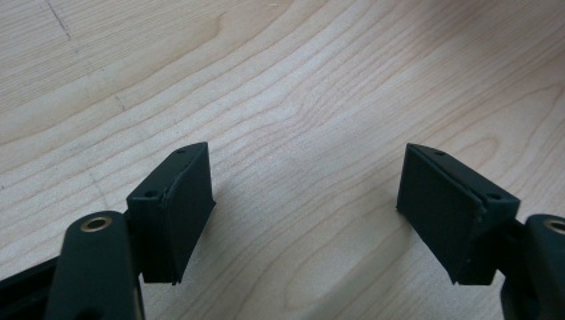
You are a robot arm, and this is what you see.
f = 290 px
Prompt: Now determine: the spot at pixel 364,299 or the spot at pixel 497,190, which is farther from the camera?
Response: spot at pixel 364,299

Prompt: Now determine: the spot at pixel 23,35 or the spot at pixel 71,179, which is farther from the camera?
Response: spot at pixel 23,35

Prompt: Now determine: the spot at pixel 264,251 or the spot at pixel 553,110, which is farther from the camera?
Response: spot at pixel 553,110

Prompt: What's the camera depth reading for the spot at pixel 279,24 (inches)?
Response: 5.9

Prompt: Estimate the real-world distance between the spot at pixel 553,110 and the spot at pixel 497,190. Use inches.
Response: 3.7

Prompt: Say how far the spot at pixel 364,299 is from the spot at pixel 279,24. Use inches.
Response: 5.2

Prompt: How much distance lies between the spot at pixel 71,179 and the spot at pixel 264,251, point to point (inches)?
Response: 3.1

